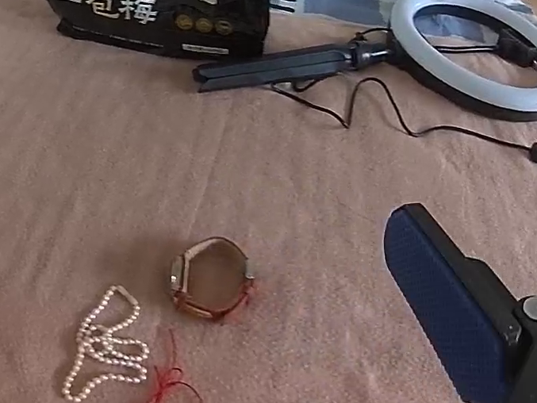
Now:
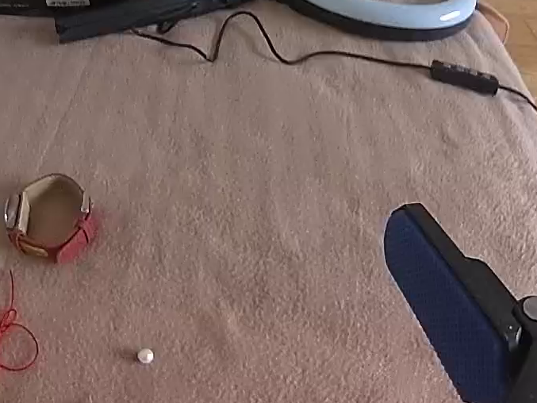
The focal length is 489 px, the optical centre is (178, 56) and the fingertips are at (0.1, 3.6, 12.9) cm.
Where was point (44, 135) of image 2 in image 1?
[194, 191]
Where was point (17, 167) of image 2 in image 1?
[169, 223]
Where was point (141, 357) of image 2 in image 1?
out of view
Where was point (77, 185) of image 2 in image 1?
[239, 250]
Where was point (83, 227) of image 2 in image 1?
[248, 292]
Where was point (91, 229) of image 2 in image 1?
[251, 293]
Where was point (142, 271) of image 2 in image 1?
[297, 333]
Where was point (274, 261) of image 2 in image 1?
[407, 326]
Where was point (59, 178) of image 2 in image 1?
[220, 242]
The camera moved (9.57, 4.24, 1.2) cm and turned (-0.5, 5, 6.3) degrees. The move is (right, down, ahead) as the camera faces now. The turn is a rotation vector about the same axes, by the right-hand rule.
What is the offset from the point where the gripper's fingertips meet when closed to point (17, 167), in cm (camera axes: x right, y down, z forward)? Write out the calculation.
In image 1: (169, 223)
Lens distortion: too large to triangulate
Estimated depth ≈ 34.3 cm
Right of the camera ≈ -12.0 cm
Down from the camera ≈ 8.3 cm
From the fingertips = (right, down, depth) - fingertips = (-12.0, 8.3, 34.3) - (0.1, 3.6, 12.9) = (-12.1, 4.7, 21.4) cm
Would closing now pinch that exact spot? no
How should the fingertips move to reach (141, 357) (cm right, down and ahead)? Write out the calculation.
In image 1: out of view, so can't triangulate
Estimated depth ≈ 22.8 cm
Right of the camera ≈ -2.0 cm
Down from the camera ≈ 16.3 cm
From the fingertips = (right, down, depth) - fingertips = (-2.0, 16.3, 22.8) - (0.1, 3.6, 12.9) = (-2.1, 12.7, 9.9) cm
Would closing now pinch that exact spot? no
